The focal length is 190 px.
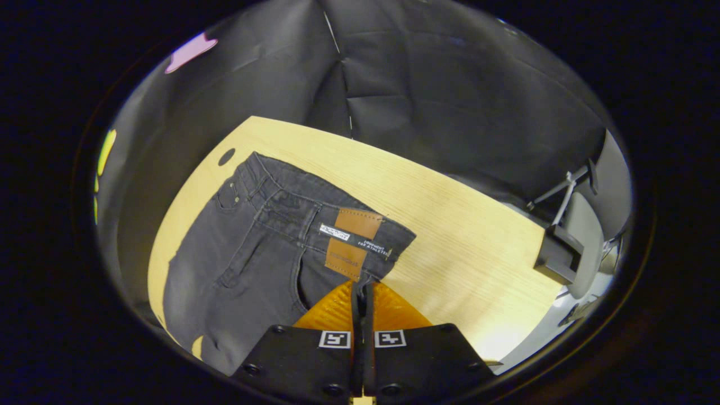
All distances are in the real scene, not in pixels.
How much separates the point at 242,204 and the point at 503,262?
308 mm

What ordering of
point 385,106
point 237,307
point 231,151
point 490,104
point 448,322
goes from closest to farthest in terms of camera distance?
point 448,322
point 237,307
point 231,151
point 490,104
point 385,106

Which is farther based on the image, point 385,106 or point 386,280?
point 385,106

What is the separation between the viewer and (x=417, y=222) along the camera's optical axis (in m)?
0.155

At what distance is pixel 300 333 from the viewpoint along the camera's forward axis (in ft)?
0.193

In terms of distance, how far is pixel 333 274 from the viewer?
14.0cm

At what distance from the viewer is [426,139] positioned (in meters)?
0.748

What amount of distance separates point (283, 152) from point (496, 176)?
995mm

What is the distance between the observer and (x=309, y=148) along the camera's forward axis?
0.241 metres

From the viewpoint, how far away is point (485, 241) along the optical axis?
13.2 centimetres

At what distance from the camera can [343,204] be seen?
17.1cm

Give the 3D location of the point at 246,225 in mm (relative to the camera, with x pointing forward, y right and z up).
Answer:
(185, -136, -25)

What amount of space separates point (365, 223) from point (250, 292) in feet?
0.470

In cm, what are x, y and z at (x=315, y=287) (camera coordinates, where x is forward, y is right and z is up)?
(13.6, -3.8, -7.7)

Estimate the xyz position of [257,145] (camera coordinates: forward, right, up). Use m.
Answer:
(0.295, -0.202, 0.137)

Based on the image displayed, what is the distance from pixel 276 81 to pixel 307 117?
8.30 inches

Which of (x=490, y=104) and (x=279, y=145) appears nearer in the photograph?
(x=279, y=145)

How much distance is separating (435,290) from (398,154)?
885 millimetres

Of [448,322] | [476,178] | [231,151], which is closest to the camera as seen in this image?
[448,322]

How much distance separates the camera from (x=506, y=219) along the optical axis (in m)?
0.135

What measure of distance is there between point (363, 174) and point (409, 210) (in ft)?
0.227

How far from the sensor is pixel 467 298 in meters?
0.112

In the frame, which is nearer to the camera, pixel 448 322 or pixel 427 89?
pixel 448 322
